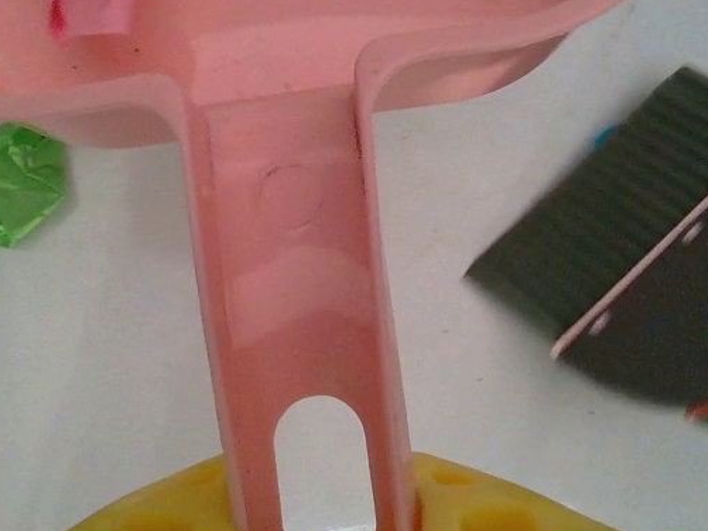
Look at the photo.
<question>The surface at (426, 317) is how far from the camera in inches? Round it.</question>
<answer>10in</answer>
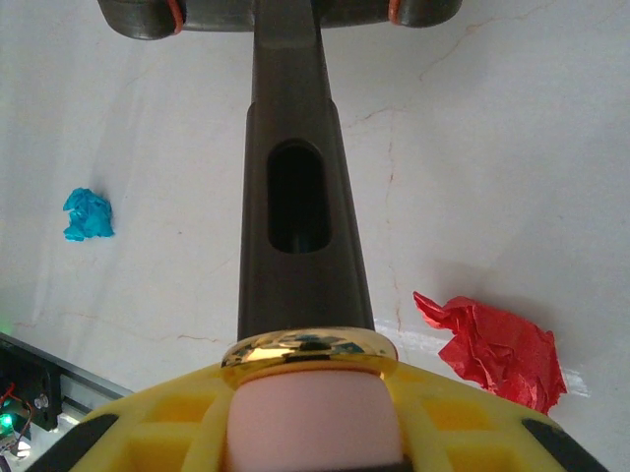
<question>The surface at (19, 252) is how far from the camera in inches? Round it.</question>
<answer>15in</answer>
